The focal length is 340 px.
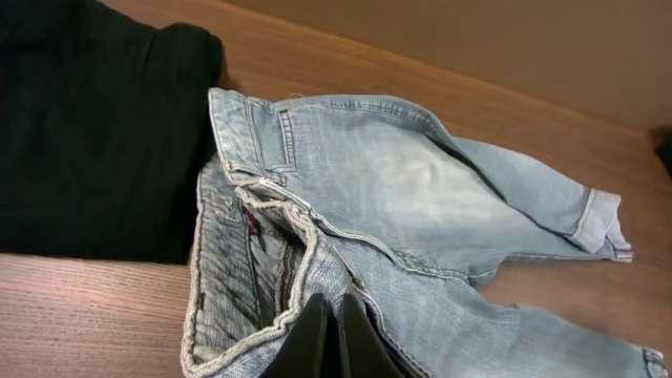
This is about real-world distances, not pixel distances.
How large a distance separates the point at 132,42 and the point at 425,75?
36.3 cm

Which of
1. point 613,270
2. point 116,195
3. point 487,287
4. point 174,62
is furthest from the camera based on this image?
point 613,270

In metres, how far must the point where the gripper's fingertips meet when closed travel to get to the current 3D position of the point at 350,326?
0.02

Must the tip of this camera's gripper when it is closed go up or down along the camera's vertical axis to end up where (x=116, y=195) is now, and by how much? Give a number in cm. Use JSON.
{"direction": "up", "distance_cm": 2.8}

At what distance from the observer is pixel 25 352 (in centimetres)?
25.4

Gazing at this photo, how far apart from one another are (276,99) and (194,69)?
95 millimetres

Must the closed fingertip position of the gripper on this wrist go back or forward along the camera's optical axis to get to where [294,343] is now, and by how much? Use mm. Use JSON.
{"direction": "back", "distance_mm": 29}

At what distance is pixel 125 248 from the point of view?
11.20 inches

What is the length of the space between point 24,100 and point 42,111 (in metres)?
0.02

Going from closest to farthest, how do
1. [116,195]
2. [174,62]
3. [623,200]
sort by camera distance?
[116,195]
[174,62]
[623,200]

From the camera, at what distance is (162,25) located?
1.333 feet

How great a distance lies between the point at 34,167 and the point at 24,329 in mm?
126

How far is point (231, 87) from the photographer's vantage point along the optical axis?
1.298ft

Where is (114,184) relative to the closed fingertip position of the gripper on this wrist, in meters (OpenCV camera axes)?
(-0.185, -0.038, 0.189)

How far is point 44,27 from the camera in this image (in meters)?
0.31

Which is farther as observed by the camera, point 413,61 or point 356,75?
point 413,61

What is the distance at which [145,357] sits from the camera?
0.889 feet

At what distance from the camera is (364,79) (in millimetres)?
452

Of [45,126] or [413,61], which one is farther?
[413,61]

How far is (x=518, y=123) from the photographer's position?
1.617 feet

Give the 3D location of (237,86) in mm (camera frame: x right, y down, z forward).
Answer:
(-116, -120, 399)

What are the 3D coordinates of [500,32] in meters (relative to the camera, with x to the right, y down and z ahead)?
(0.207, -0.199, 0.427)

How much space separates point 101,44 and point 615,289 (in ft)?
2.11

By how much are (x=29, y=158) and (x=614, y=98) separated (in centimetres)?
71.6

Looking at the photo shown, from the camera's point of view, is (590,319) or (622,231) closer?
(590,319)

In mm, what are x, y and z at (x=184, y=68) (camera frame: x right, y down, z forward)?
(-155, -122, 345)

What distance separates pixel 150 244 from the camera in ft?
0.95
